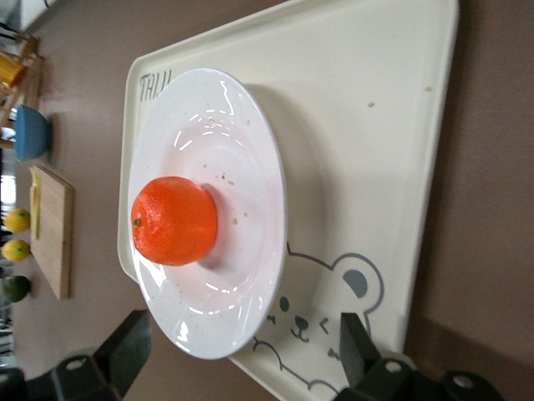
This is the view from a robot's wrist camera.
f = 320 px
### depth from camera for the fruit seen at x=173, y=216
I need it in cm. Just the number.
23.0

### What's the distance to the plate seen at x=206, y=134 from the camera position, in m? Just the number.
0.260

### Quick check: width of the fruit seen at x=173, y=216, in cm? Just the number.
6.3

